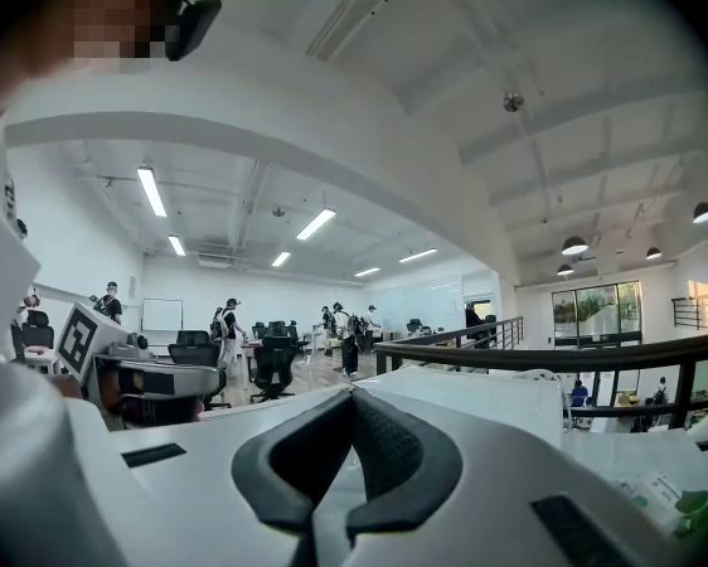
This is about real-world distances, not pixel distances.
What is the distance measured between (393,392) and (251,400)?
2.819 meters

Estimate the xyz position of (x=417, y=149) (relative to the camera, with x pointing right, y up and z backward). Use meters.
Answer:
(0.692, 1.486, -1.818)

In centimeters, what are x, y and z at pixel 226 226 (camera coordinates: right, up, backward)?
(-314.3, 144.5, -413.1)

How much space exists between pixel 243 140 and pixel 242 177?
2330 millimetres

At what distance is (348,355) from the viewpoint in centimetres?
352.2

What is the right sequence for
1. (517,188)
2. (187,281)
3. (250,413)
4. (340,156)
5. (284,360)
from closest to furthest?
(250,413) < (340,156) < (284,360) < (517,188) < (187,281)

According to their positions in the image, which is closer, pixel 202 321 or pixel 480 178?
pixel 480 178

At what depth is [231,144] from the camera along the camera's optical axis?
2.804 ft

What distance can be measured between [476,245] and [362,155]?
226.0 centimetres

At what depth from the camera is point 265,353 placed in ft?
6.288

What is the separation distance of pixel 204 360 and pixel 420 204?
2.544 m

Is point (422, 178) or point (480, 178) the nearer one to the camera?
point (422, 178)

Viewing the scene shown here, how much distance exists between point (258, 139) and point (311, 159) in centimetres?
33.8

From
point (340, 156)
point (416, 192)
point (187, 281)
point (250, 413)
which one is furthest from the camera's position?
point (187, 281)

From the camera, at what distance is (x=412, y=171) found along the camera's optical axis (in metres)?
1.666

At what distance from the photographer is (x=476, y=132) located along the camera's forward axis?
2133 millimetres

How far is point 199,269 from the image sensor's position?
4.875 m

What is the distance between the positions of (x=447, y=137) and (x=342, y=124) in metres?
2.157

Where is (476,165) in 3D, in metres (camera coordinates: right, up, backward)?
(2.119, 2.080, -2.707)

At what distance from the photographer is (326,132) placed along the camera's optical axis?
110.7 cm

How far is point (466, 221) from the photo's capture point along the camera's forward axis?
2407mm

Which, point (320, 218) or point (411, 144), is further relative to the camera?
point (320, 218)

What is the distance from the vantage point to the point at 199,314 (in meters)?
4.680
